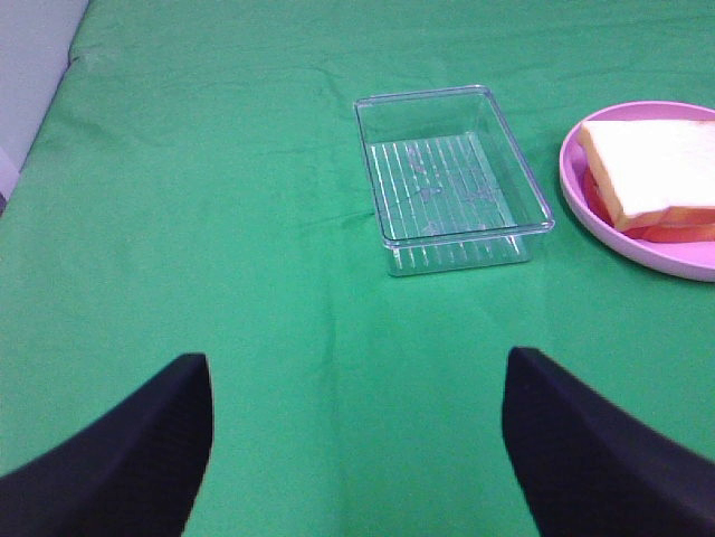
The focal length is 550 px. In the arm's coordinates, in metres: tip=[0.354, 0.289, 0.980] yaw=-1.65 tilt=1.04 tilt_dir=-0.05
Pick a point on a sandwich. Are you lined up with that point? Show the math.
Sandwich: pixel (659, 177)
Spot straight below the gripper: below the picture
Error right in the picture: about 0.242 m
Error up in the picture: about 0.274 m
Picture right, in the arm's axes = (cos(yaw), sin(yaw)) = (cos(-1.65), sin(-1.65)) = (-0.079, -0.997)
Picture up, in the arm's axes = (-sin(yaw), cos(yaw)) = (0.997, -0.079)
Move = error right * picture right + error up * picture up = 0.242 * (-0.079, -0.997) + 0.274 * (0.997, -0.079) = (0.254, -0.263) m
New position = tip + move = (0.354, 0.289) + (0.254, -0.263) = (0.608, 0.026) m
Distance to move = sqrt(0.254^2 + (-0.263)^2) = 0.366 m
Lined up (within 0.02 m)? 0.366 >= 0.02, so no
